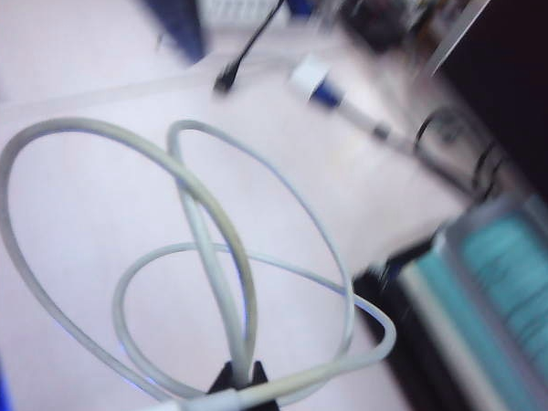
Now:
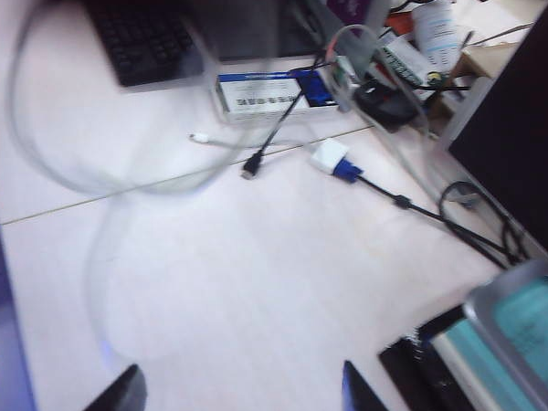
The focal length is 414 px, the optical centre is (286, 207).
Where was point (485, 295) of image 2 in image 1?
[456, 229]
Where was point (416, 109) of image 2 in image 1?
[404, 31]
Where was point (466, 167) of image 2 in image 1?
[451, 95]
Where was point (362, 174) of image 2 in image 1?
[342, 99]
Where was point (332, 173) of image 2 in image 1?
[311, 96]
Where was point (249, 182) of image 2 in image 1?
[222, 98]
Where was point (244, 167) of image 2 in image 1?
[217, 80]
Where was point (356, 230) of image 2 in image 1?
[332, 158]
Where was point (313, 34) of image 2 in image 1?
out of view
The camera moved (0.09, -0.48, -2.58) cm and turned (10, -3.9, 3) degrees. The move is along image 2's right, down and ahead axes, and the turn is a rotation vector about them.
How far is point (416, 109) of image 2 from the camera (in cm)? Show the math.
In image 1: (404, 31)
Lens distortion: small
Without the rotation = (404, 31) rotated by (-10, 3.9, -3) degrees = (420, 102)
Parallax in y = 102 - 109 = -7 px, too small to triangulate
Depth by eye ~ 71.0 cm
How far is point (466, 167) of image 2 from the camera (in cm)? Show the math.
In image 1: (451, 95)
Lens distortion: small
Without the rotation = (451, 95) rotated by (-10, 3.9, -3) degrees = (474, 159)
Parallax in x = 474 - 466 = 8 px, too small to triangulate
Depth by eye ~ 41.0 cm
